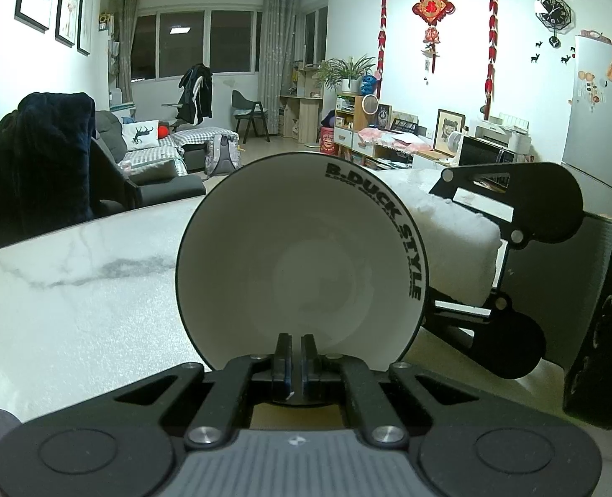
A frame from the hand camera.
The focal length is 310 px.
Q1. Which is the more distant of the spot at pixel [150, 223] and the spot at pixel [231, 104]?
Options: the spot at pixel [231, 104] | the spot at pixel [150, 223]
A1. the spot at pixel [231, 104]

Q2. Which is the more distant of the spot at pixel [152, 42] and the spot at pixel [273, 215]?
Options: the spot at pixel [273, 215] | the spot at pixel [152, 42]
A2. the spot at pixel [152, 42]

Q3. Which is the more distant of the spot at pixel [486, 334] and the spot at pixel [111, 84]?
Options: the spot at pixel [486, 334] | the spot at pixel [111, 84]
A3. the spot at pixel [111, 84]

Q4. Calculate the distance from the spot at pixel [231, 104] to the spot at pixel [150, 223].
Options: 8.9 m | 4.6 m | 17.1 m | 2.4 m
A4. 4.6 m

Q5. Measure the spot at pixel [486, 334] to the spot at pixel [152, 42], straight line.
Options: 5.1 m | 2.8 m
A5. 5.1 m

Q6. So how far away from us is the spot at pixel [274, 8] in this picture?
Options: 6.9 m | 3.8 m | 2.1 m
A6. 3.8 m

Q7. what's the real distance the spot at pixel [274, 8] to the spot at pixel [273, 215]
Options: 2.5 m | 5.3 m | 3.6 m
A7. 5.3 m

